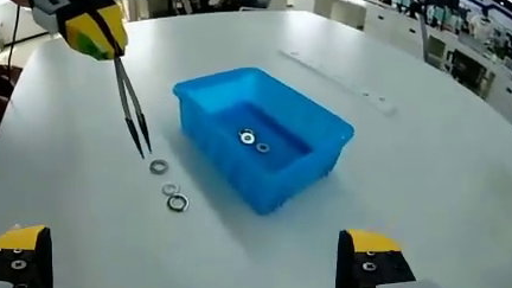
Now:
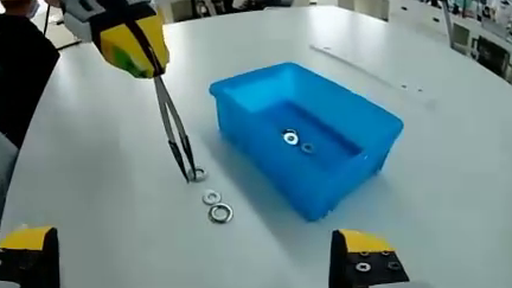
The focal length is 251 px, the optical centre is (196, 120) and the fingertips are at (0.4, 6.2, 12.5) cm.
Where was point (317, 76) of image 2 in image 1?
[277, 82]
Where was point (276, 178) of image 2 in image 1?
[231, 173]
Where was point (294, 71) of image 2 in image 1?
[256, 76]
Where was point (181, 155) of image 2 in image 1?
[137, 134]
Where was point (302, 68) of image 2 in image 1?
[264, 73]
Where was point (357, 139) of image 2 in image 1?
[310, 141]
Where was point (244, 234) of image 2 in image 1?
[199, 223]
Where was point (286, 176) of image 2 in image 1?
[240, 172]
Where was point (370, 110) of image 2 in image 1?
[323, 116]
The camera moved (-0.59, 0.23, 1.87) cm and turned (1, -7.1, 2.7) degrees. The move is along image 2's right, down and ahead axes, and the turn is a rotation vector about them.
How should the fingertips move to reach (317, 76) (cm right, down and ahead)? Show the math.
Same point in image 1: (277, 82)
Lens distortion: too large to triangulate
Depth by eye ≈ 25.8 cm
Right of the camera ≈ 13.6 cm
Down from the camera ≈ -4.9 cm
From the fingertips = (right, down, depth) - fingertips = (13.6, -4.9, 25.8) - (0.4, 6.2, 12.5) = (13.2, -11.1, 13.3) cm
Between the fingers? no
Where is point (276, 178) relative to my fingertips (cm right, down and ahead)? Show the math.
Same point in image 1: (231, 173)
Lens distortion: too large to triangulate
Depth by eye ≈ 19.6 cm
Right of the camera ≈ 6.6 cm
Down from the camera ≈ 4.8 cm
From the fingertips = (right, down, depth) - fingertips = (6.6, 4.8, 19.6) - (0.4, 6.2, 12.5) = (6.2, -1.4, 7.1) cm
Between the fingers? no
